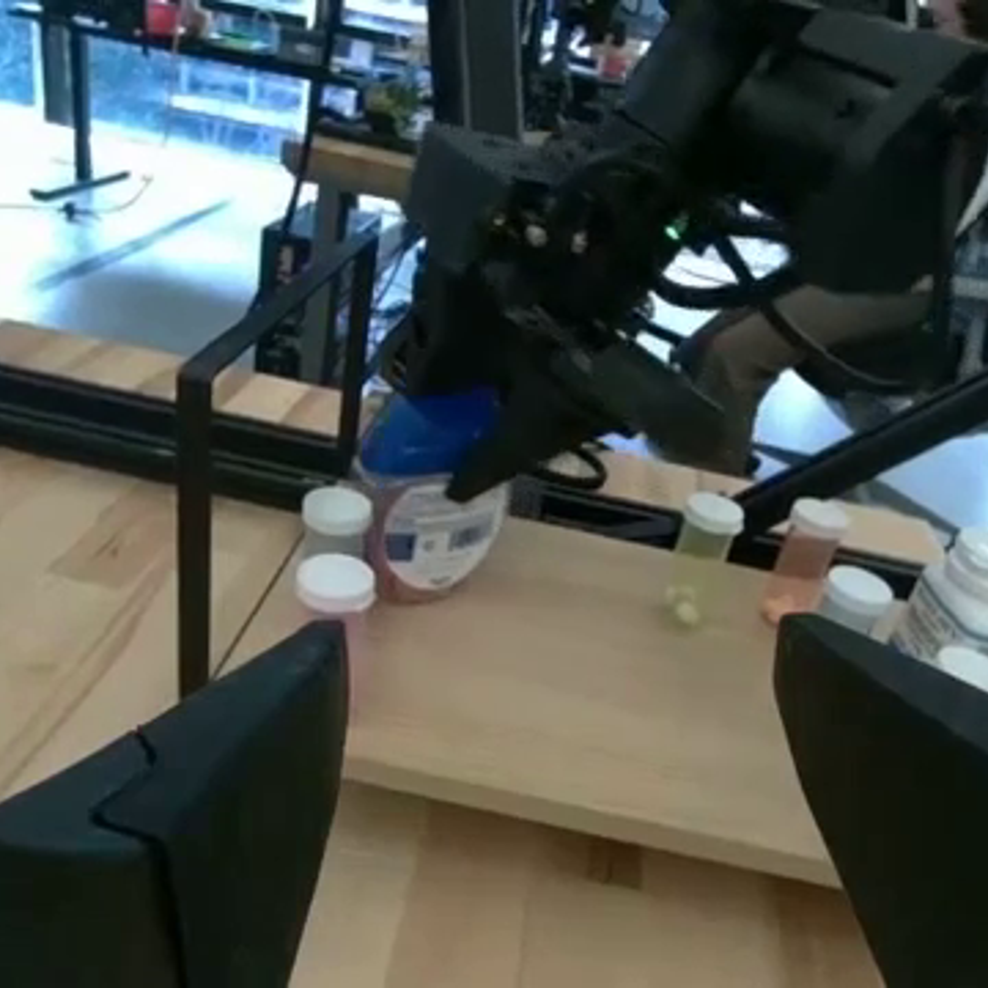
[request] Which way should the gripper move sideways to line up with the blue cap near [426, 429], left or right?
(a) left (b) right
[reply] (a) left
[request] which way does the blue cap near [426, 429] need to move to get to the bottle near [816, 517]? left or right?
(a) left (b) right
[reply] (b) right
